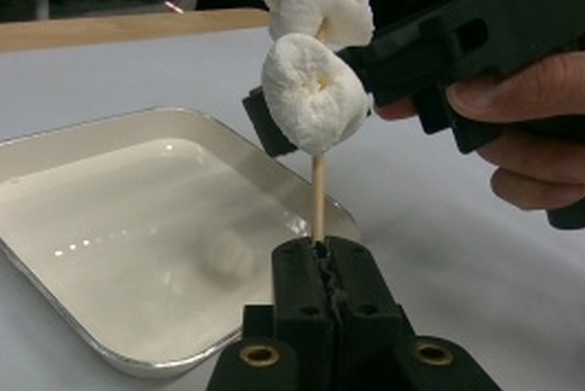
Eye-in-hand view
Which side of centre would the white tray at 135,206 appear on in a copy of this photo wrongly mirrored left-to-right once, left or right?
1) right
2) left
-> 1
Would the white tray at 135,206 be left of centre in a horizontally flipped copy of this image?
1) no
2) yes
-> 1
